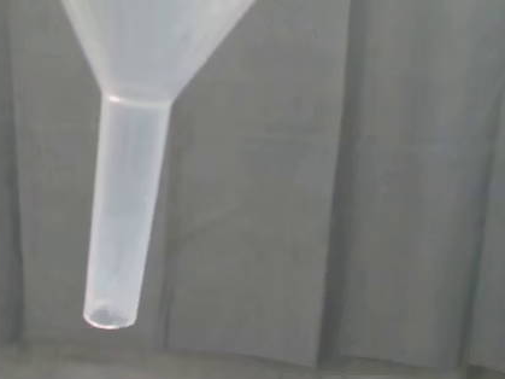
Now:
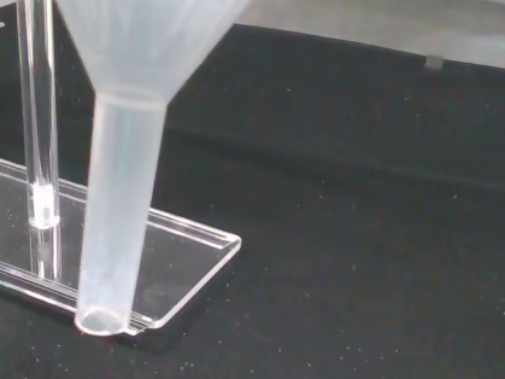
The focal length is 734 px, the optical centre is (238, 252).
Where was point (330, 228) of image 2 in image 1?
out of view
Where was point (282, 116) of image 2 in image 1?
out of view
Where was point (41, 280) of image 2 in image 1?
out of view
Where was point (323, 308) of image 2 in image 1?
out of view
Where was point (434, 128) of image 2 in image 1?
out of view
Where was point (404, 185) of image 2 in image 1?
out of view
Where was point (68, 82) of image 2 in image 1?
out of view
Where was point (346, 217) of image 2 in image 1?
out of view
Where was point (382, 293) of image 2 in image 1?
out of view
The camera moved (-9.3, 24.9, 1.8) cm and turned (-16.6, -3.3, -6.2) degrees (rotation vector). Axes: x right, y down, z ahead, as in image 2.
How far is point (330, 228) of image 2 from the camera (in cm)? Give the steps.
Same point in image 1: out of view, so can't triangulate
Estimated depth ~ 45.2 cm
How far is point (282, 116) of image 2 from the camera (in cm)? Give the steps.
Same point in image 1: out of view, so can't triangulate
Estimated depth ~ 61.1 cm
